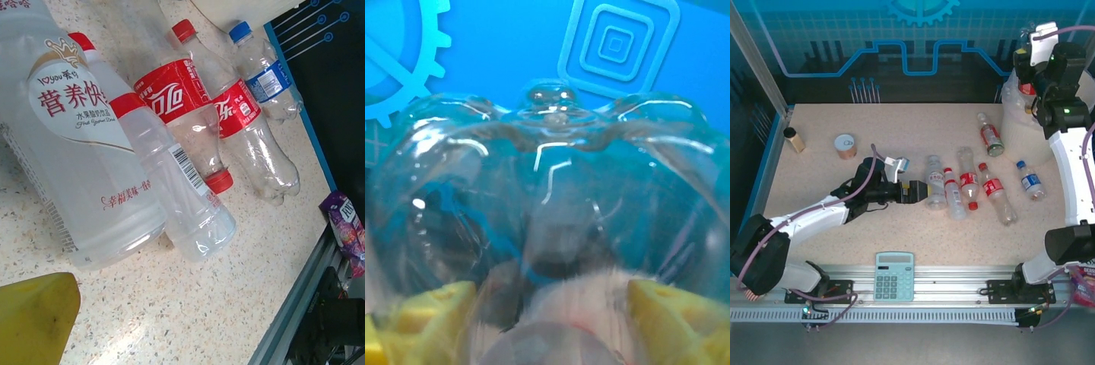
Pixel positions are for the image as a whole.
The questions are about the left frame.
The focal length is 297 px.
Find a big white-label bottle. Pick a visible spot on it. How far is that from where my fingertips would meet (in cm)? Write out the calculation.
Where the fingertips would meet: at (224, 290), depth ~ 9.3 cm
Big white-label bottle: at (61, 129), depth ~ 16.5 cm
Ahead = object depth - fingertip depth = 16.5 - 9.3 = 7.2 cm
Right of the fingertips ~ -9.0 cm
Down from the fingertips ~ -6.4 cm
Total distance = sqrt(ahead**2 + right**2 + down**2) = sqrt(7.2**2 + (-9.0)**2 + (-6.4)**2) = 13.2 cm
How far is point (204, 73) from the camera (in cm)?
32.1
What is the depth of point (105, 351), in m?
0.209
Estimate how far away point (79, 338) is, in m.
0.198
